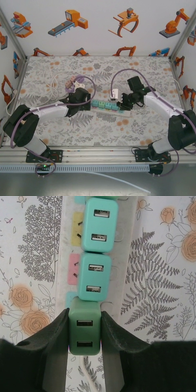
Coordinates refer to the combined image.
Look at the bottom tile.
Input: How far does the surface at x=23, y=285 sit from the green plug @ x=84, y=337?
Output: Roughly 12.1 cm
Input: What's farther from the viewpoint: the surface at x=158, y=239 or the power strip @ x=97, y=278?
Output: The surface at x=158, y=239
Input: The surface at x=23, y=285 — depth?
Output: Roughly 20.3 cm
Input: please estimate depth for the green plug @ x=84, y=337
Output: Roughly 12.8 cm
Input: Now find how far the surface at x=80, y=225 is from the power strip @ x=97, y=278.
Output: Roughly 6.6 cm
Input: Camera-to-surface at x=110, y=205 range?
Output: Roughly 12.6 cm
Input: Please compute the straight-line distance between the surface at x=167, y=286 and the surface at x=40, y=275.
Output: Roughly 17.2 cm
